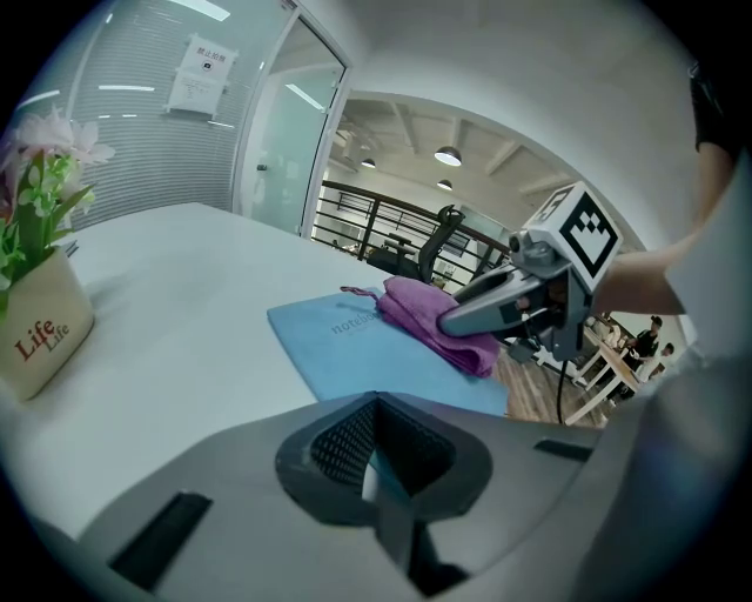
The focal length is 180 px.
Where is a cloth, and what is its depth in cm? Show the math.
Pixel: (414, 306)
Opposite edges: (413, 335), (442, 290)
Span in pixels = sqrt((442 - 413)**2 + (335 - 290)**2) = 54 px
Real span ~ 5.8 cm
Depth = focal length * real span / span in pixels = 180 * 5.8 / 54 = 19.3 cm
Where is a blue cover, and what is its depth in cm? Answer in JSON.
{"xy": [337, 341], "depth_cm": 15.1}
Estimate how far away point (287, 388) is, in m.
0.109
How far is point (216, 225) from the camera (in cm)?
32.8
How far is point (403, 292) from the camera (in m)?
0.182
